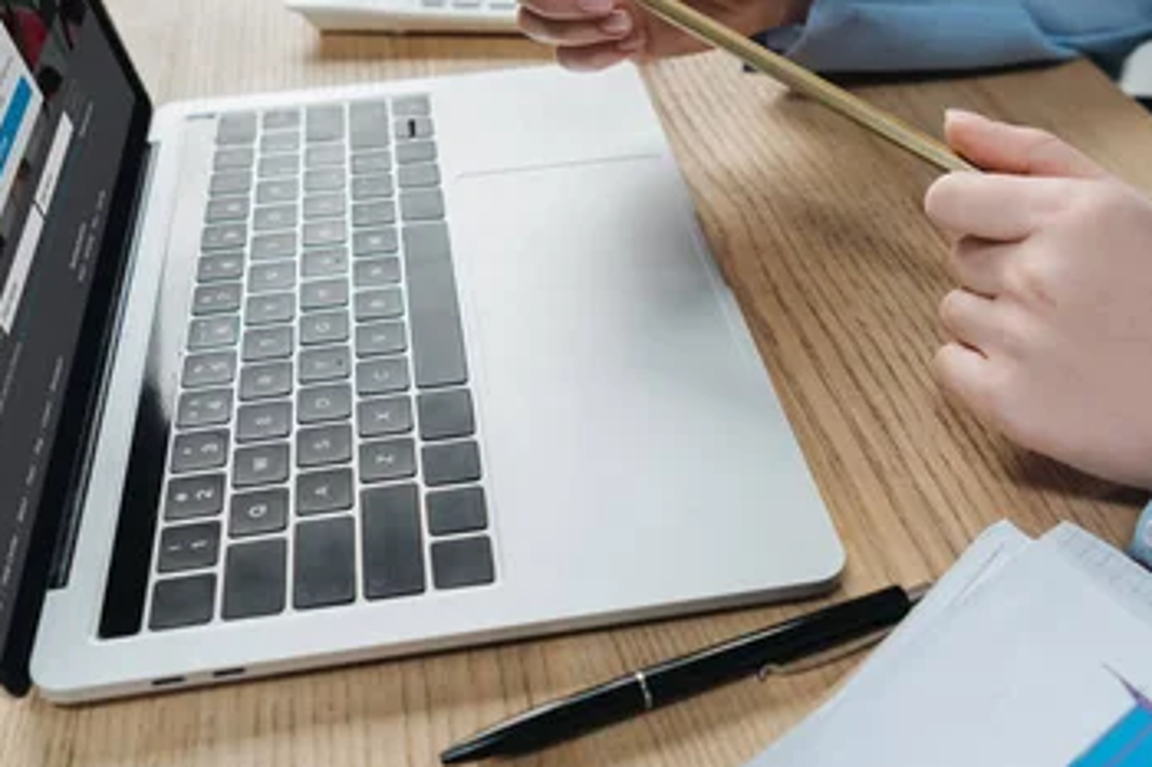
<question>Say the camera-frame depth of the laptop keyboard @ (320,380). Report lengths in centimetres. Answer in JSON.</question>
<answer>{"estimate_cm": 54.5}</answer>
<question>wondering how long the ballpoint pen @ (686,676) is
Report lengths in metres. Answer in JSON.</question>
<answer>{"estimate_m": 0.138}</answer>
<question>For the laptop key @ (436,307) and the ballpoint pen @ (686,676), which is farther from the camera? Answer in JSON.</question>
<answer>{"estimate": "laptop key"}</answer>
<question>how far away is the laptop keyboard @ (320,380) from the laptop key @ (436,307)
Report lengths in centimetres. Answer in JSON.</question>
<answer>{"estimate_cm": 5.1}</answer>
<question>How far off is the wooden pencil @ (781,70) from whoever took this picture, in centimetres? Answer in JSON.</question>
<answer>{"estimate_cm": 56.8}</answer>
